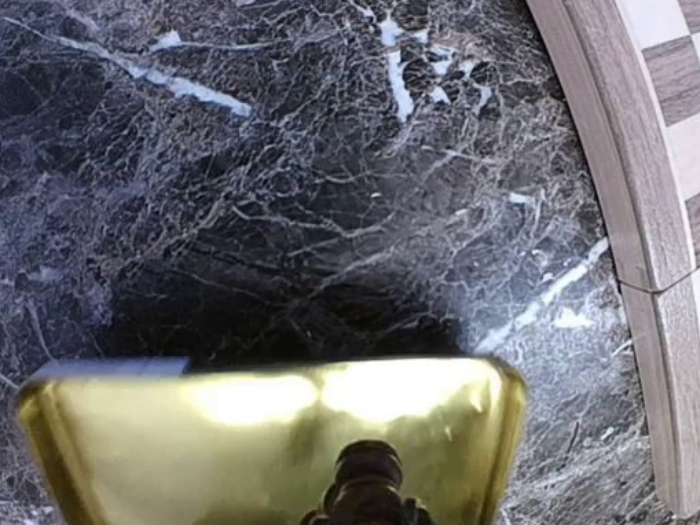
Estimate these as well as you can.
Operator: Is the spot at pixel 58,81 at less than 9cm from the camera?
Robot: Nope
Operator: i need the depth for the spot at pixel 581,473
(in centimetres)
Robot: I'd estimate 19.4cm.
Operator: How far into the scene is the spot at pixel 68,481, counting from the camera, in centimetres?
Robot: Approximately 15.5cm.
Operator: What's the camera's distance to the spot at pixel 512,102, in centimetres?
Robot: I'd estimate 16.3cm.
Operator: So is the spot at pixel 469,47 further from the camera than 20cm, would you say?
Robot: Nope
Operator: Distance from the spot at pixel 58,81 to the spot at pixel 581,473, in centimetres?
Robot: Approximately 28.4cm.
